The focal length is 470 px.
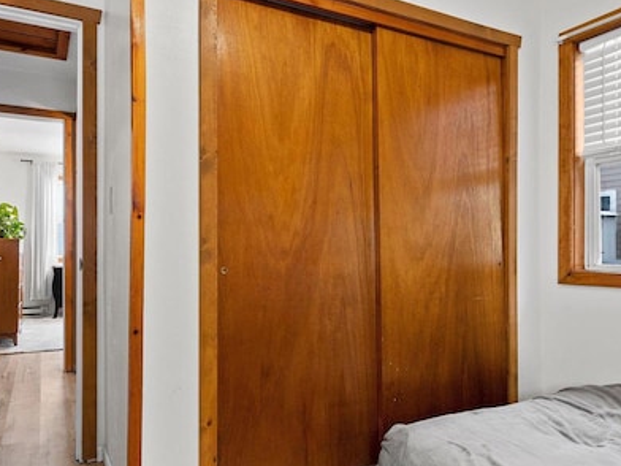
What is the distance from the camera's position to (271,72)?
192 centimetres

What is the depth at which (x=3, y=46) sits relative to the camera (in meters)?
3.06

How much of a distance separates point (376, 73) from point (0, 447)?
254cm

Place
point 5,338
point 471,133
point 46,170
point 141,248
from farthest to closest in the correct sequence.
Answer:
point 46,170
point 5,338
point 471,133
point 141,248

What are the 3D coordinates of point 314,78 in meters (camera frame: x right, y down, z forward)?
(0.01, -0.65, 2.02)

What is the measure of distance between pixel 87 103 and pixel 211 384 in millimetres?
1488

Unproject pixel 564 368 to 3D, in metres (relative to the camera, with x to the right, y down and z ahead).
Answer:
(1.33, 0.72, 2.54)

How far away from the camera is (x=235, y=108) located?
183cm

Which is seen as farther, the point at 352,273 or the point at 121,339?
the point at 352,273

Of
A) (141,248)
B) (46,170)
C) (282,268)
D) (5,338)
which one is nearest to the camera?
(141,248)

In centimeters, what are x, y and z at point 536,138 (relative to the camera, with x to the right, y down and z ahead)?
(122, -51, 267)

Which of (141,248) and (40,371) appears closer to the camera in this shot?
(141,248)

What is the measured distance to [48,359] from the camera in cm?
405

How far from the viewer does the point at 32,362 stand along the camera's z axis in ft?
12.8

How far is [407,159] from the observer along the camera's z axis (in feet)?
7.33

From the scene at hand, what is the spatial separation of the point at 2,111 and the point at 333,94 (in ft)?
8.96

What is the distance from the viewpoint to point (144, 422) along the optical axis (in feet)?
5.13

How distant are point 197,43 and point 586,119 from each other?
6.61 feet

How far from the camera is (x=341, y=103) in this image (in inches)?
82.0

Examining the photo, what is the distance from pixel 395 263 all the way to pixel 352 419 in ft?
2.35

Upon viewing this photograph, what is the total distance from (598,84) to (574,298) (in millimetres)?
1092

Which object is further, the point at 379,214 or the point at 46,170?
the point at 46,170

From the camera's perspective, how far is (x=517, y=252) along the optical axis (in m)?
2.57
